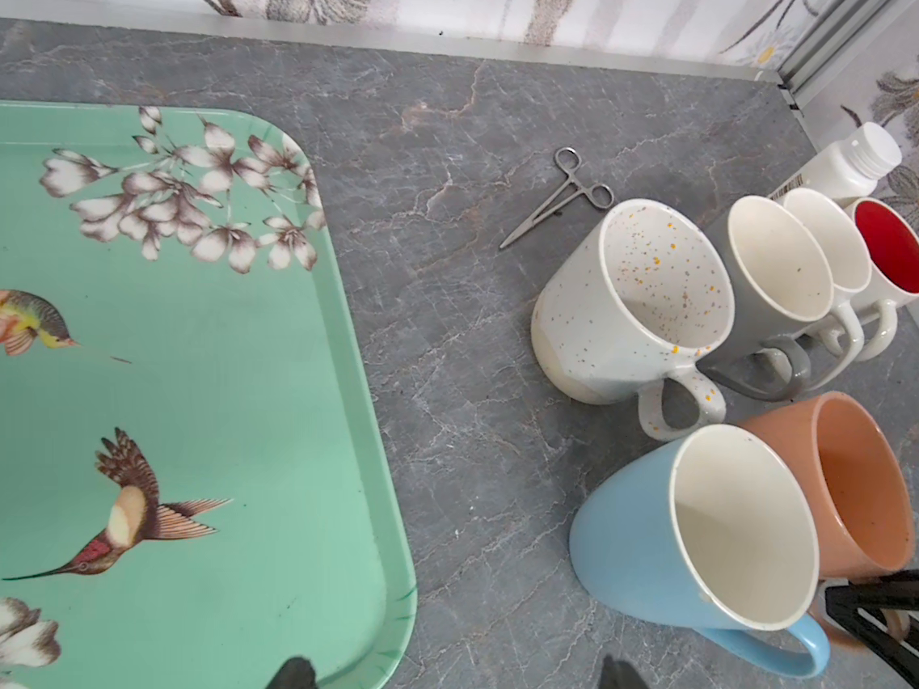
Operator: To approach the blue mug seen at x=729, y=503 from its side facing toward the gripper, should you come in from the left or right, in the camera's view?
Robot: Left
Operator: Which side of the photo is the blue mug seen at x=729, y=503 on, right or left?
Robot: Right
Operator: In standard image coordinates, is the x value of the speckled mug seen at x=637, y=267 less than half the image width?
Robot: No
